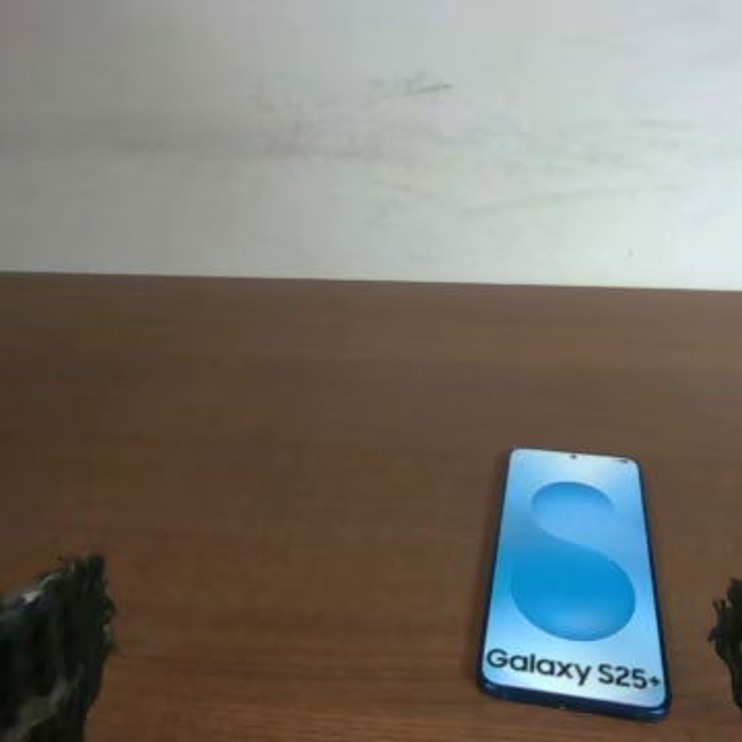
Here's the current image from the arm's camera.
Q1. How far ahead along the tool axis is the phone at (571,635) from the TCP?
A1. Something like 13.6 centimetres.

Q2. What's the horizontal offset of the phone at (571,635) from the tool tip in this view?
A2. 6.2 centimetres right, roughly.

